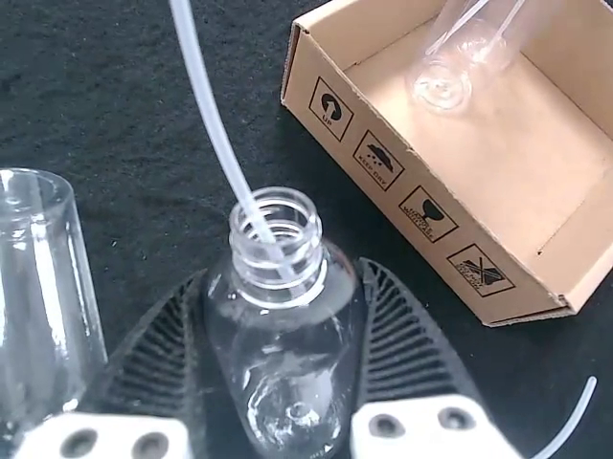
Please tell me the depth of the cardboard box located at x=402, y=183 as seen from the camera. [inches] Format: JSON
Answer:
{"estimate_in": 7.2}
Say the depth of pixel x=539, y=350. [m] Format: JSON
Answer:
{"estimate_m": 0.198}
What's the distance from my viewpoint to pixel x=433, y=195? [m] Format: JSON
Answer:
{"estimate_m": 0.172}
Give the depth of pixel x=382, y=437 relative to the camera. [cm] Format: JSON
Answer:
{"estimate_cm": 7.5}
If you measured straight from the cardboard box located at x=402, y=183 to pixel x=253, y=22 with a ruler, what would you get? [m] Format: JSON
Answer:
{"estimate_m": 0.131}
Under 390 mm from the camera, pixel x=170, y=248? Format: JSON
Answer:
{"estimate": true}
